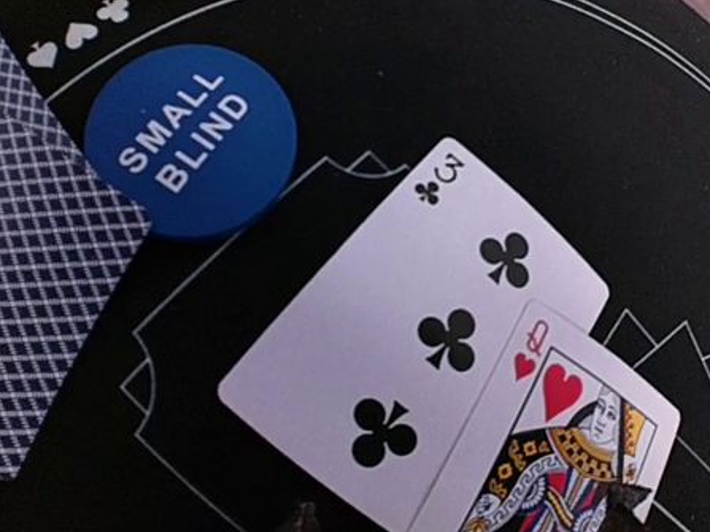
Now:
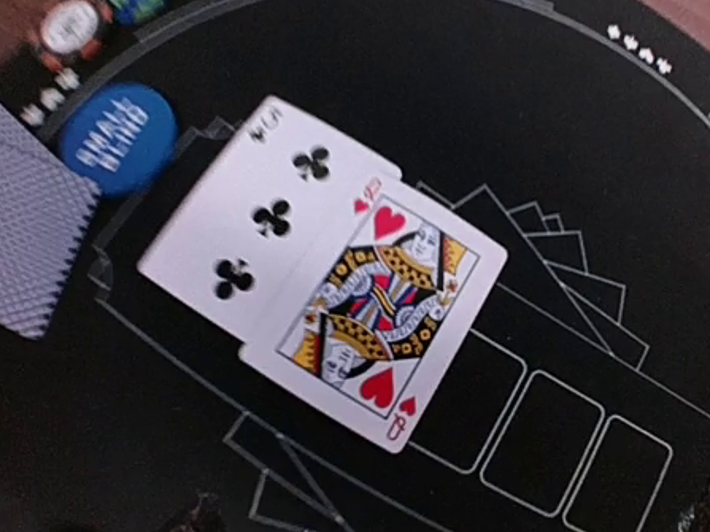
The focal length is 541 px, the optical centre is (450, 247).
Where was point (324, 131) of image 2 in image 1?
[521, 208]
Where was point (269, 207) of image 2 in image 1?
[443, 316]
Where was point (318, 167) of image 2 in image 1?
[513, 264]
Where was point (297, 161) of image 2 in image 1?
[485, 248]
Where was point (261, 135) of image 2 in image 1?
[433, 194]
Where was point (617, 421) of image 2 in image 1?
out of view
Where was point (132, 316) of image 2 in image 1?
[199, 475]
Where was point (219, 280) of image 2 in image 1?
[361, 432]
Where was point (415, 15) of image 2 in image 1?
[612, 67]
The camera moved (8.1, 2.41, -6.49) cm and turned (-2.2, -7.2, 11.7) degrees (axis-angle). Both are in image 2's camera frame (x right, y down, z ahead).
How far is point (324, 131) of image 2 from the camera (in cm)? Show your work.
Same point in image 1: (521, 208)
Lens distortion: small
With the camera's turn undone = (521, 208) rotated by (2.2, 7.2, -11.7) degrees = (580, 165)
Shift in x = 580 - 324 = 256 px
Pixels from centre = 580 - 450 = 130 px
Depth = (focal length * move right - pixels from centre * move ahead) / shift = (541 * 8.1 - 130 * (-6.49)) / 256 = (4382.1 - (-843.7)) / 256 = 5225.8 / 256 = 20.4 cm
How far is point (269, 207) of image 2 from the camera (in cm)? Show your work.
Same point in image 1: (443, 316)
Lens distortion: too large to triangulate
Estimated depth ~ 18.5 cm
